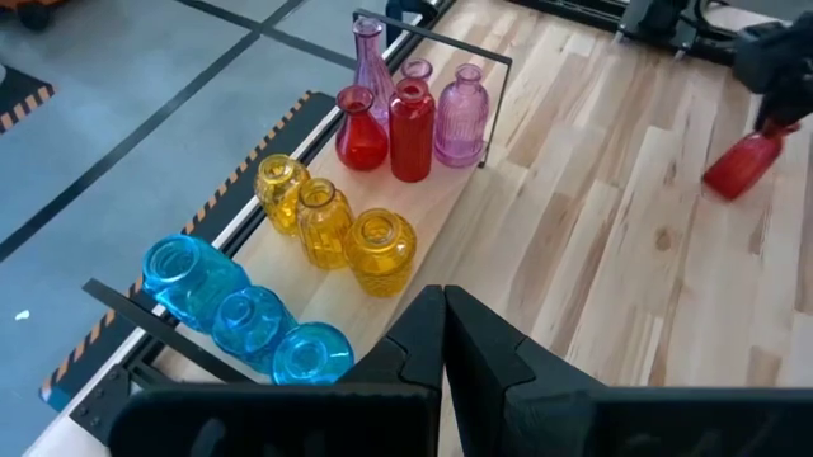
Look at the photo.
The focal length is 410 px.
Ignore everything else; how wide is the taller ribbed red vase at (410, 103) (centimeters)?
4.7 cm.

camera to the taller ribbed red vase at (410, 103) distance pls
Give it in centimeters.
43.6 cm.

